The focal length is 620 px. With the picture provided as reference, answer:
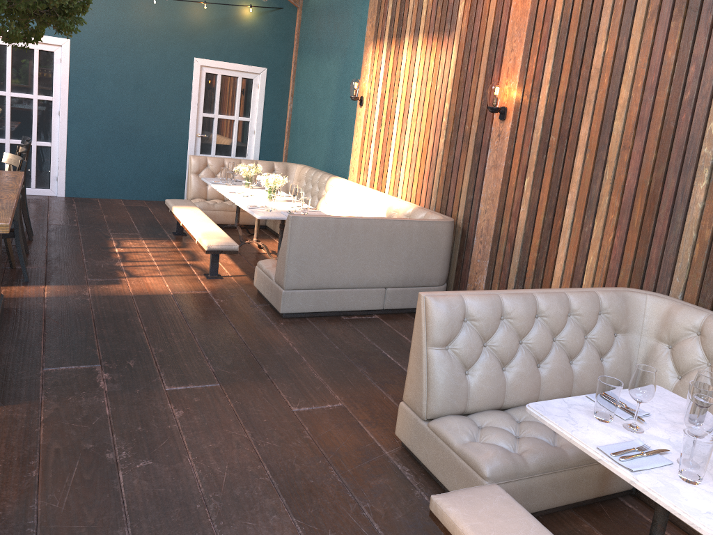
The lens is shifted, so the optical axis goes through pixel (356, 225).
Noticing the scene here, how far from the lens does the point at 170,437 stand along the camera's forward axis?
10.2 feet

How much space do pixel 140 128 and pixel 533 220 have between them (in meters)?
6.44

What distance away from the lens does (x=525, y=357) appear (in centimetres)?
327

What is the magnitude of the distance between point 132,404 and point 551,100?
11.9ft

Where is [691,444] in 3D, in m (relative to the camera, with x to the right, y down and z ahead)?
(1.07, 0.70, 1.96)

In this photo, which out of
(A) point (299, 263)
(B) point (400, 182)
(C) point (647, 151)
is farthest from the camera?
(B) point (400, 182)

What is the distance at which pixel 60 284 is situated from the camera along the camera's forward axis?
17.0 ft

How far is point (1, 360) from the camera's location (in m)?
3.70

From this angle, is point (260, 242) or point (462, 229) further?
point (260, 242)

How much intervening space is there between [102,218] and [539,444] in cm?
653

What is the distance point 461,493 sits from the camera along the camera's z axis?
2265 mm

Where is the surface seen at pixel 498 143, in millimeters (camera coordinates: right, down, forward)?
(1225, -706, 5299)

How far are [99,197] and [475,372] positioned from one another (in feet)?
24.7

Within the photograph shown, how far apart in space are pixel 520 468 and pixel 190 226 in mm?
4394

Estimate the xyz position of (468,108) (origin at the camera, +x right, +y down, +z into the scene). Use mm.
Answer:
(1035, -1082, 5669)

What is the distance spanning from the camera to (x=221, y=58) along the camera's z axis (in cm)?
944

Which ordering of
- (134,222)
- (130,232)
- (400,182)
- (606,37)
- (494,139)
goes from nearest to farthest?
(606,37)
(494,139)
(400,182)
(130,232)
(134,222)

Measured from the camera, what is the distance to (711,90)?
3.59 metres

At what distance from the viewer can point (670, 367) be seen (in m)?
3.47

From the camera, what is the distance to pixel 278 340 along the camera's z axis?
4.54 metres

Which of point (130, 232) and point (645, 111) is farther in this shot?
point (130, 232)

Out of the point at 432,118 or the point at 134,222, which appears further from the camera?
the point at 134,222

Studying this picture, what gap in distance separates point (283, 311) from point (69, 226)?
360cm
